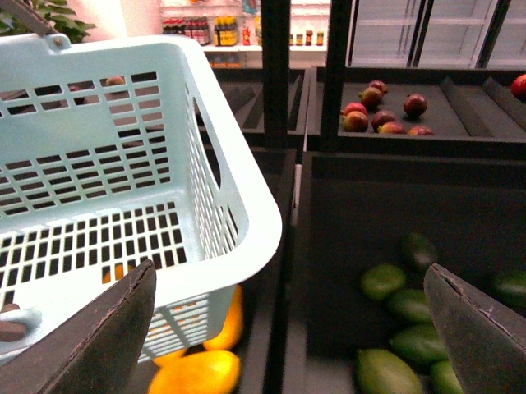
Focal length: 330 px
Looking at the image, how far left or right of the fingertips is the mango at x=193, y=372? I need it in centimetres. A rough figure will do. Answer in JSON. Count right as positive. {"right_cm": -8}
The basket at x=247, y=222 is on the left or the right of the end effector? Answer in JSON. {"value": "left"}
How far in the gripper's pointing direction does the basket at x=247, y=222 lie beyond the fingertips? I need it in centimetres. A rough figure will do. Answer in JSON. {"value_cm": 7}
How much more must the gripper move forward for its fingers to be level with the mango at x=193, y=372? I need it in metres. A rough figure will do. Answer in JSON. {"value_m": 0.13}
